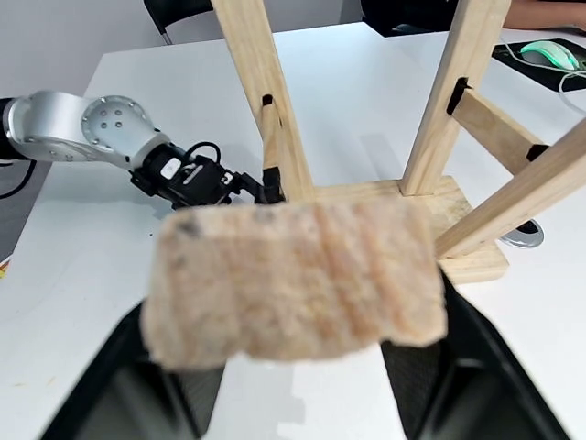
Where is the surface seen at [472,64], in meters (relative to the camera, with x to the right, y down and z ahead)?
(0.147, -0.141, 0.231)

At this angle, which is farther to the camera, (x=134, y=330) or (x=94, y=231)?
(x=94, y=231)

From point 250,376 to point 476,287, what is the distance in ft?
0.75

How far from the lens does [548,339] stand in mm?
241

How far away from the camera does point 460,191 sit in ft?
1.09

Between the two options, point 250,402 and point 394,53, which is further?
point 394,53

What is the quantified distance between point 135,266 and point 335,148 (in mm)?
307

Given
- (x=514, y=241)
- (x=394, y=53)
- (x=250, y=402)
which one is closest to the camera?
(x=250, y=402)

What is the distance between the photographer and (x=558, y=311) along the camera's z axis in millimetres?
257

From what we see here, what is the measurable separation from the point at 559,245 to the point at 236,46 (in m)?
0.38

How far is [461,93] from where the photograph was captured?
0.24m

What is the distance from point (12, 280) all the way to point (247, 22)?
34.2 cm

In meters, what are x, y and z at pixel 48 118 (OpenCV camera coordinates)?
(-0.224, -0.105, 0.249)

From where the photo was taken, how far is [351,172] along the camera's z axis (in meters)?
0.38

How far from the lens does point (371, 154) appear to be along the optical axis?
0.41 meters

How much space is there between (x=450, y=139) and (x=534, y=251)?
0.504ft

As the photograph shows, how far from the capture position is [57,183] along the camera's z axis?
378mm

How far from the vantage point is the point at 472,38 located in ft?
0.71

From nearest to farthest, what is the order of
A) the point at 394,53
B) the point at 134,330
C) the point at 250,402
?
the point at 134,330 < the point at 250,402 < the point at 394,53

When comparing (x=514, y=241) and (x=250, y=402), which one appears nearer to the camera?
(x=250, y=402)

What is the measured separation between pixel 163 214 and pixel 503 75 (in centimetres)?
69.1

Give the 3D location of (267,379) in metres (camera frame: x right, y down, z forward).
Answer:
(-0.023, 0.117, 0.227)

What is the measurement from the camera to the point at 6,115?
9.81 inches
